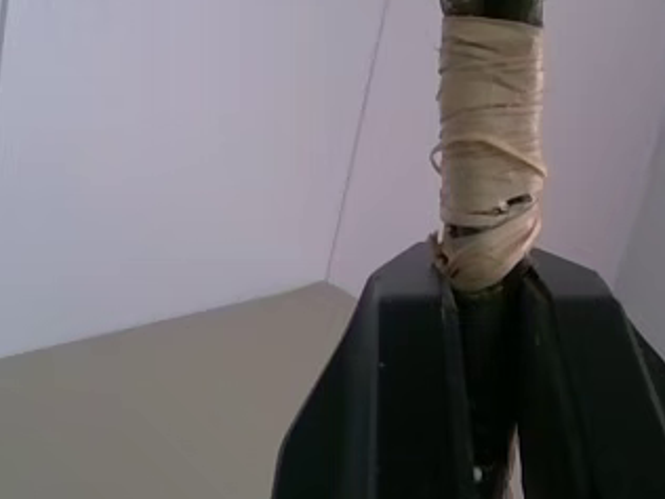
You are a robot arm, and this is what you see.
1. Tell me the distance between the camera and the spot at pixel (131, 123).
25.0 in
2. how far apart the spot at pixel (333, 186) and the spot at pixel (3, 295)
13.9 in
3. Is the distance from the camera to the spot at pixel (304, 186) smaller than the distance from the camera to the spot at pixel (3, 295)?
no
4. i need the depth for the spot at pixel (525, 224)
3.4 in
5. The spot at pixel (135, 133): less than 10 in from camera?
no
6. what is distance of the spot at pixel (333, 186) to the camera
33.7 in
